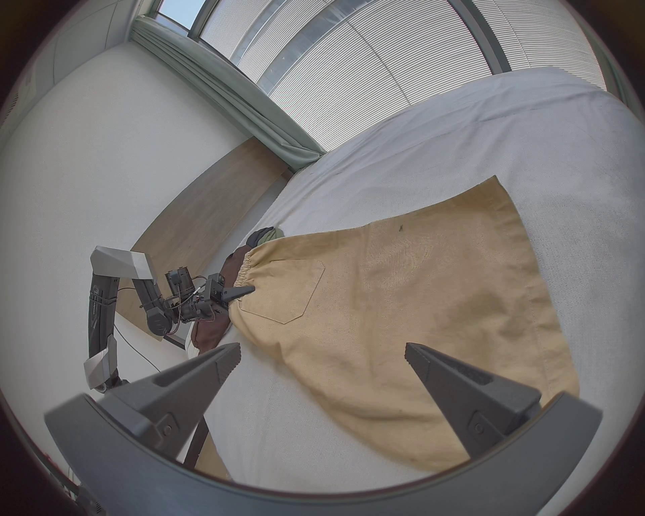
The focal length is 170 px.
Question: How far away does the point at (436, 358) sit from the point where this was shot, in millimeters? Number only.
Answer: 65

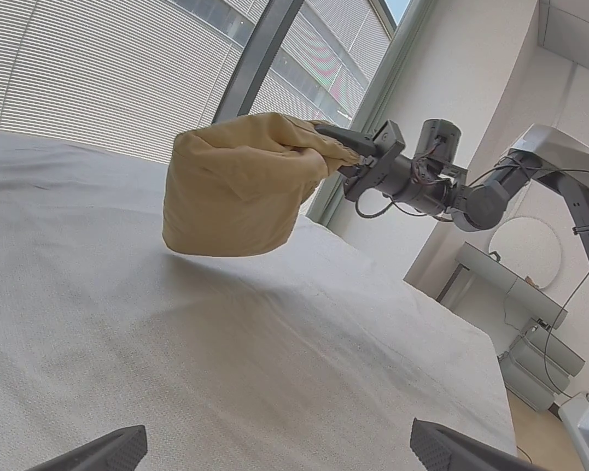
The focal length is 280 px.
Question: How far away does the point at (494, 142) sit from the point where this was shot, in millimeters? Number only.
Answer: 2099

